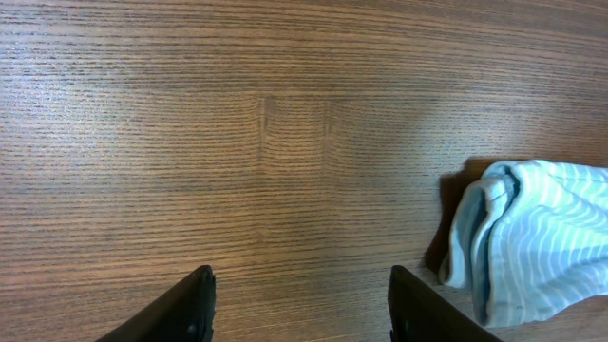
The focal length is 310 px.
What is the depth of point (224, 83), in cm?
15.8
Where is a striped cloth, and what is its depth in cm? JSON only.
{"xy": [526, 257], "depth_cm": 21.7}
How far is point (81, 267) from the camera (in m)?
0.156
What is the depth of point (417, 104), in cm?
18.5
